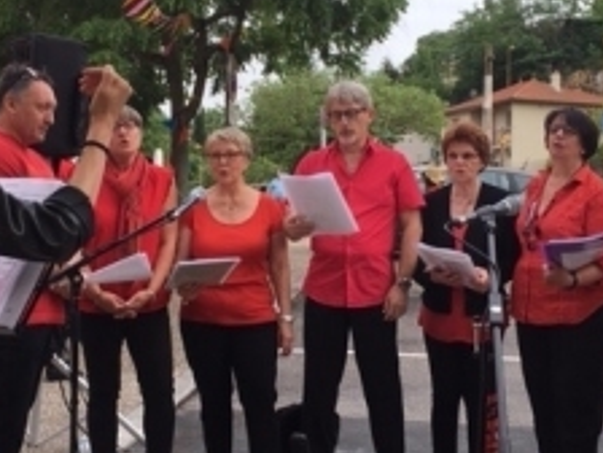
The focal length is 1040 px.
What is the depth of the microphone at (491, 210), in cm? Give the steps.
Edge pixels: (467, 219), (523, 199)
True size across the view: about 21.4 cm
Apparent size = sqrt((523 - 467)^2 + (219 - 199)^2) = 59 px
Distance from the camera = focal length * true size / apparent size = 1040 * 21.4 / 59 = 377.2 cm
